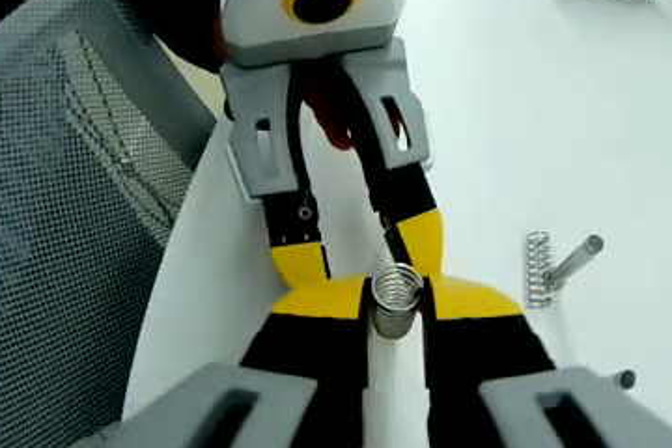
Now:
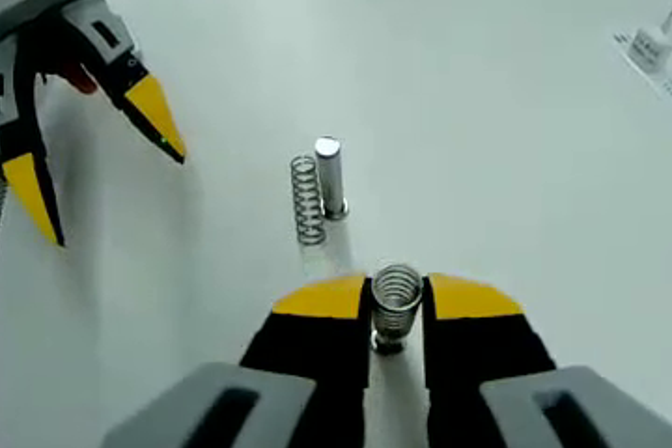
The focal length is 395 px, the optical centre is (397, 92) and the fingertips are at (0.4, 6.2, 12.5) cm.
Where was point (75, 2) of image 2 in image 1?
[367, 55]
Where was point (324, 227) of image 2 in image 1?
[545, 294]
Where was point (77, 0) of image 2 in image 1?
[370, 54]
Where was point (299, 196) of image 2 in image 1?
[527, 262]
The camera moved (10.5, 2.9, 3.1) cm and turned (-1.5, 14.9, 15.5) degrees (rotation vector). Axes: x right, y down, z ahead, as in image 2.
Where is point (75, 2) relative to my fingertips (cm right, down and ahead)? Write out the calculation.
In image 1: (367, 55)
Lens distortion: too large to triangulate
Depth by eye ≈ 17.5 cm
Right of the camera ≈ -19.5 cm
Down from the camera ≈ -5.4 cm
From the fingertips = (right, down, depth) - fingertips = (-19.5, -5.4, 17.5) - (0.4, 6.2, 12.5) = (-19.9, -11.6, 5.0) cm
Would the fingertips close on that exact spot? no
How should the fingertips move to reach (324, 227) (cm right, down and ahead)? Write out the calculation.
In image 1: (545, 294)
Lens distortion: too large to triangulate
Depth by eye ≈ 20.5 cm
Right of the camera ≈ -4.0 cm
Down from the camera ≈ 7.4 cm
From the fingertips = (right, down, depth) - fingertips = (-4.0, 7.4, 20.5) - (0.4, 6.2, 12.5) = (-4.4, 1.2, 8.0) cm
Would the fingertips close on that exact spot? no
